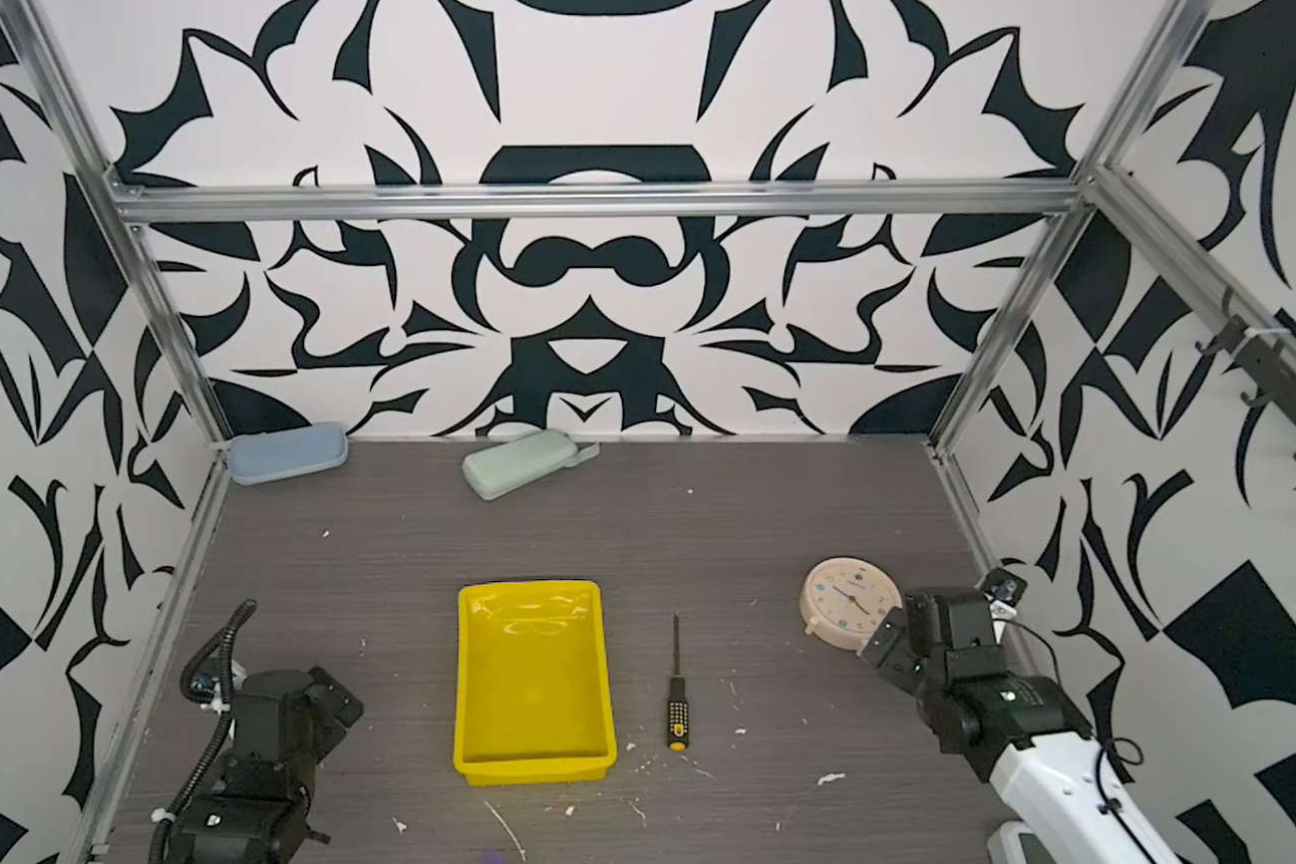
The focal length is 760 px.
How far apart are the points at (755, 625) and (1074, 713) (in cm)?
47.5
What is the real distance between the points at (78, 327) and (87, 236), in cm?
12.3
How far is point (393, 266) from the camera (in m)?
1.046
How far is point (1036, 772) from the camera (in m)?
0.518
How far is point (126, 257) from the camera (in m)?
0.994
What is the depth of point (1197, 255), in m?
0.783
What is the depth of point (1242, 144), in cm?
74.7
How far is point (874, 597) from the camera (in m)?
1.013
